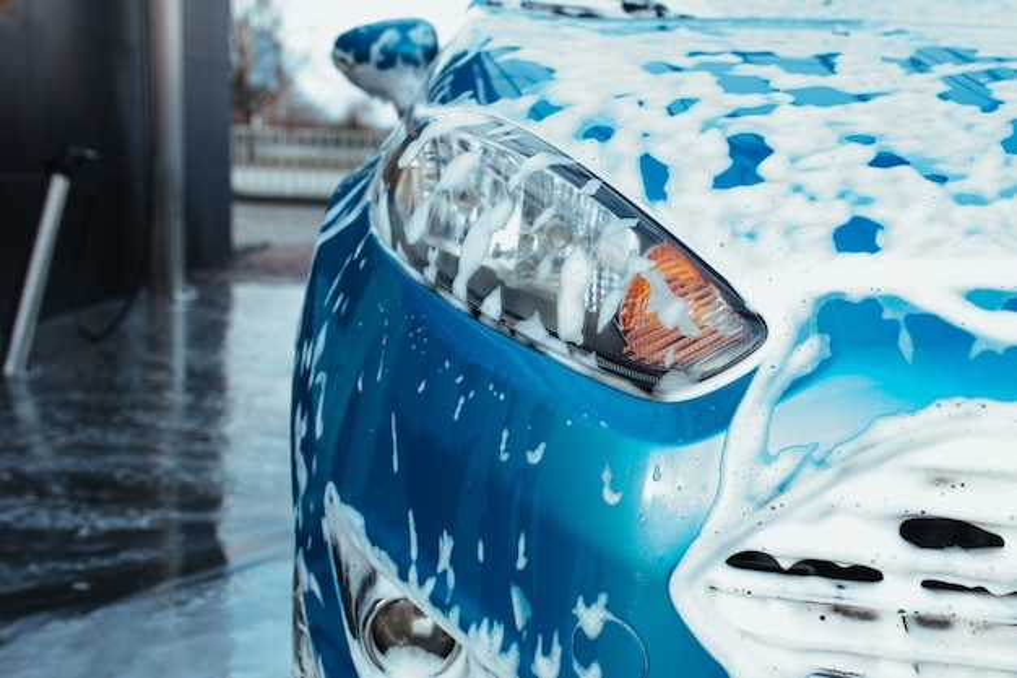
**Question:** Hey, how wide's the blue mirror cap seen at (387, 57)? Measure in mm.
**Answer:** 188mm.

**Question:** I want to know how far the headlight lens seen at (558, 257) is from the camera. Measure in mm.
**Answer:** 2254mm.

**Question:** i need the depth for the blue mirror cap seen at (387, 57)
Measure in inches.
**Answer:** 127.5in.

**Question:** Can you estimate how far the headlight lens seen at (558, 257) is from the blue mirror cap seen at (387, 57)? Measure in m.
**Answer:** 1.103m.

